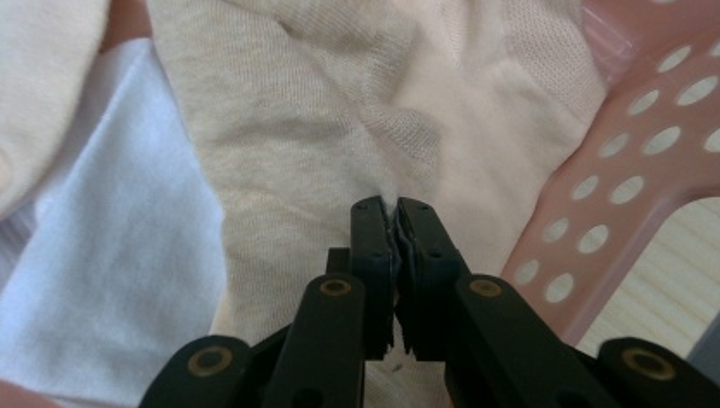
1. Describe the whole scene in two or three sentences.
A pink plastic basket with oval holes in its side holds several soft fabric items in cream, beige and a pale bluish white. A black two-fingered gripper comes in from the bottom of the view, with its fingers close together over the fabric. Part of a light, wood-like surface can be seen outside the basket on the right.
2. Distance, the beige sock @ 337,120 to point 529,31 (metres)? Format: JSON
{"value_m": 0.067}
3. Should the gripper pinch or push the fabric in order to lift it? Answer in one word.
Pinch
4. does point 85,45 exceed 0.2 metres in distance from the camera
Format: JSON
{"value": false}
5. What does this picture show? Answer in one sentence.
A black gripper is reaching into a pink plastic basket that holds soft cream, beige and pale blue fabric items.
